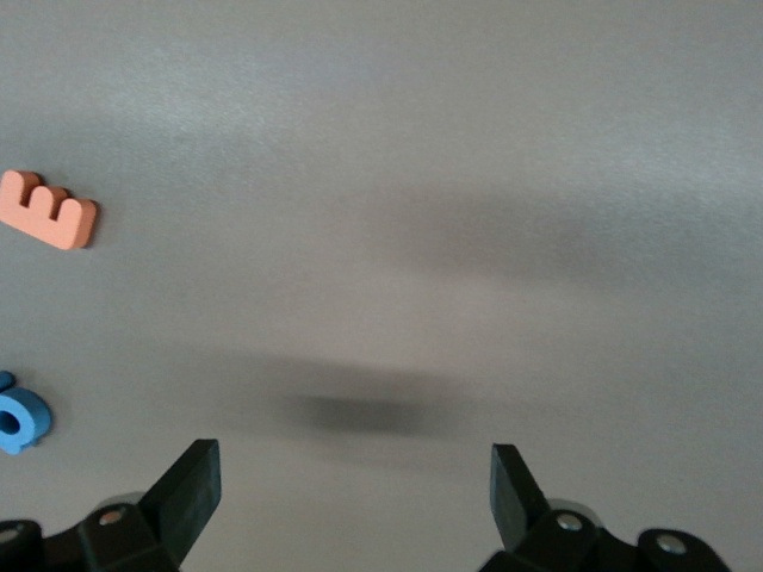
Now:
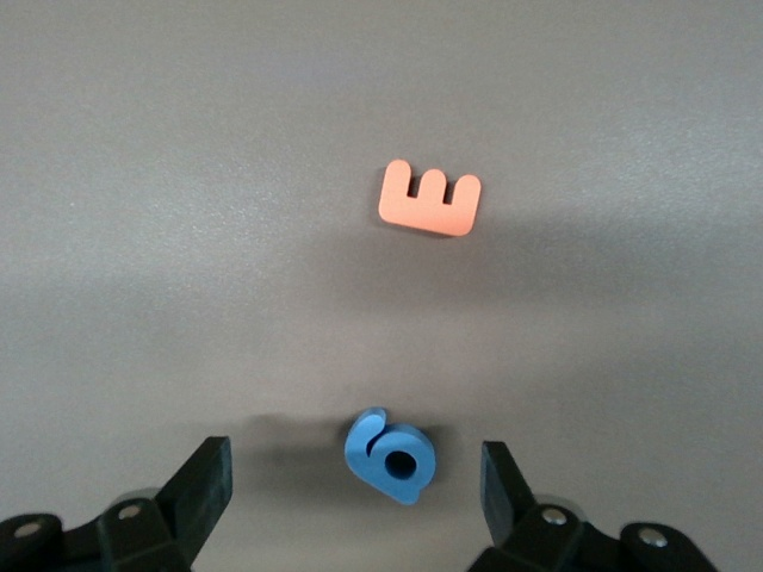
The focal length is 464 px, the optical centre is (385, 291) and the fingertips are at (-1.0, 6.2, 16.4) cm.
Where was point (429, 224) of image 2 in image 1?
[38, 233]
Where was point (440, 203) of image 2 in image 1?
[47, 217]
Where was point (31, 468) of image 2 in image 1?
out of view
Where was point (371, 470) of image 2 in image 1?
out of view
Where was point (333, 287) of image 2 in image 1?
out of view
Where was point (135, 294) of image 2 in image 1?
out of view
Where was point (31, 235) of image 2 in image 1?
out of view
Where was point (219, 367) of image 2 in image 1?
out of view
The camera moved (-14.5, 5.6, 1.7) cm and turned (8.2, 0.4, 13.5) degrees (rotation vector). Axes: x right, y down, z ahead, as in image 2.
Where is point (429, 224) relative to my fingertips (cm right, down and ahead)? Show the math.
In image 1: (38, 233)
Lens distortion: small
Without the rotation = (38, 233) rotated by (-8.2, -0.4, -13.5) degrees = (35, 383)
Shift in x = 35 - 429 = -394 px
Pixels from centre = 35 - 385 = -350 px
Depth = (focal length × move right - pixels from centre × move ahead) / shift = (464 × (-14.5) - (-350) × 1.7) / (-394) = (-6728 - (-595)) / (-394) = -6133 / (-394) = 15.6 cm
Right of the camera = (x - centre x) × depth / focal length = (429 - 385) × 15.6 / 464 = 1.5 cm
Down from the camera = (y - centre y) × depth / focal length = (224 - 291) × 15.6 / 464 = -2.3 cm
Offset = (right, down, depth) - fingertips = (1.5, -2.3, 15.6) - (-1.0, 6.2, 16.4) = (2.5, -8.5, -0.8) cm
If I closed now, would that point be between the fingertips? no
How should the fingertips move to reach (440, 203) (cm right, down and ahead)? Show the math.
In image 1: (47, 217)
Lens distortion: small
Without the rotation = (47, 217) rotated by (-8.2, -0.4, -13.5) degrees = (42, 365)
Shift in x = 42 - 440 = -398 px
Pixels from centre = 42 - 385 = -343 px
Depth = (focal length × move right - pixels from centre × move ahead) / shift = (464 × (-14.5) - (-343) × 1.7) / (-398) = (-6728 - (-583.1)) / (-398) = -6144.9 / (-398) = 15.4 cm
Right of the camera = (x - centre x) × depth / focal length = (440 - 385) × 15.4 / 464 = 1.8 cm
Down from the camera = (y - centre y) × depth / focal length = (203 - 291) × 15.4 / 464 = -2.9 cm
Offset = (right, down, depth) - fingertips = (1.8, -2.9, 15.4) - (-1.0, 6.2, 16.4) = (2.8, -9.1, -1.0) cm
If I closed now, would that point be between the fingertips? no
